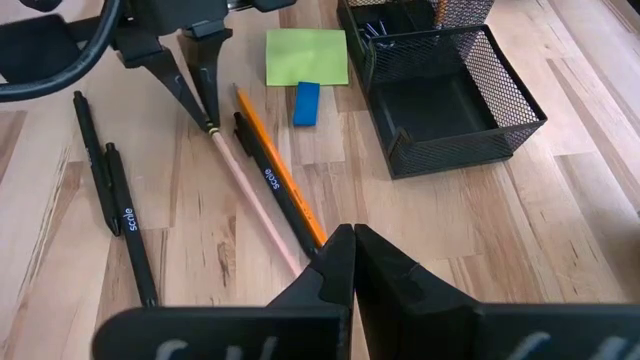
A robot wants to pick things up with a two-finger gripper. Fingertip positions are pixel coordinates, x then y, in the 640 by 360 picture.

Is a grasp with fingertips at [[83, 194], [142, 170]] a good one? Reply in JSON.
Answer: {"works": true}

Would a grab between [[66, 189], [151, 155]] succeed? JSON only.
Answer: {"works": true}

